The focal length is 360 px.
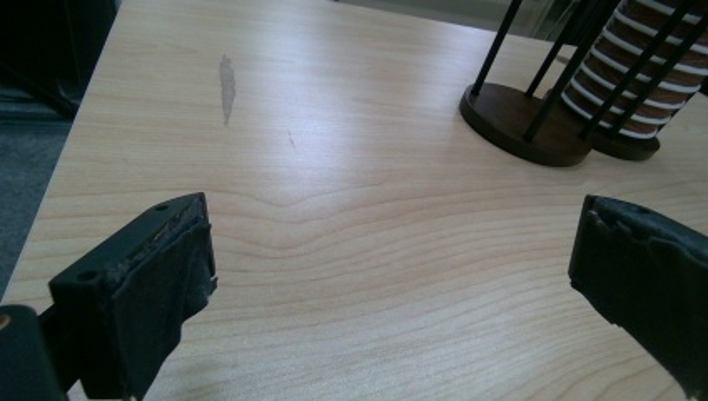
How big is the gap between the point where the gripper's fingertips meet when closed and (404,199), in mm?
85

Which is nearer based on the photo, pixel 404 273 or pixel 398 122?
pixel 404 273

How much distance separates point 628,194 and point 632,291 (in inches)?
9.43

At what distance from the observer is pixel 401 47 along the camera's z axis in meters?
0.379

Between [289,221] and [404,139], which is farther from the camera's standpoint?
[404,139]

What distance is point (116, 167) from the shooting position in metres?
0.163

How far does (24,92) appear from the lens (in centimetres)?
111.0

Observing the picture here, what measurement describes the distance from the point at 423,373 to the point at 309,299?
4.8cm

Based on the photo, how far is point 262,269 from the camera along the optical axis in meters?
0.142

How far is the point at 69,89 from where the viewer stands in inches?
44.15

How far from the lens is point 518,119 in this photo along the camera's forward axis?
28.3 cm

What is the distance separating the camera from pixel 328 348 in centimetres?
12.5

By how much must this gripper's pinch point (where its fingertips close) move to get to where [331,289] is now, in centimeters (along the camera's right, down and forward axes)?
(-1.9, 3.3, 3.1)

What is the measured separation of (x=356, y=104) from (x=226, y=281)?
16.8 centimetres

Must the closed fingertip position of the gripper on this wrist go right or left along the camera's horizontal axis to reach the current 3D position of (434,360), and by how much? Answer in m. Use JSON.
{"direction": "right", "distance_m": 0.020}

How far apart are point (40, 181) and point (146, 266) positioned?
1.174 metres

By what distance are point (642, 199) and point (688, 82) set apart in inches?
3.83

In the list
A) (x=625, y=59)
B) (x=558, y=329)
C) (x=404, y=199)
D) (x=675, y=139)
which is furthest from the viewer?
(x=675, y=139)

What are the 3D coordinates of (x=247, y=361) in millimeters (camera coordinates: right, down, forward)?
(-34, 52, 116)

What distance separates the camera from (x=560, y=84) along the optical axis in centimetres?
23.0

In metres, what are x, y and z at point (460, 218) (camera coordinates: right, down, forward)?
(0.057, 0.009, 0.195)

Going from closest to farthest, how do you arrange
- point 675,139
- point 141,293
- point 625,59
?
1. point 141,293
2. point 625,59
3. point 675,139

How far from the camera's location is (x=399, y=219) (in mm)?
183

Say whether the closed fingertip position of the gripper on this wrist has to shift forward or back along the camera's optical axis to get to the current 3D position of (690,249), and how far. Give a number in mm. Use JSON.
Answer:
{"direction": "back", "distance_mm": 50}

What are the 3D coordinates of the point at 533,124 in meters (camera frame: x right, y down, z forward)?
(0.126, -0.054, 0.254)

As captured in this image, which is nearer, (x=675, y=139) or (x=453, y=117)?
(x=453, y=117)

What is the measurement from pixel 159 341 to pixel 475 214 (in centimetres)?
16.9
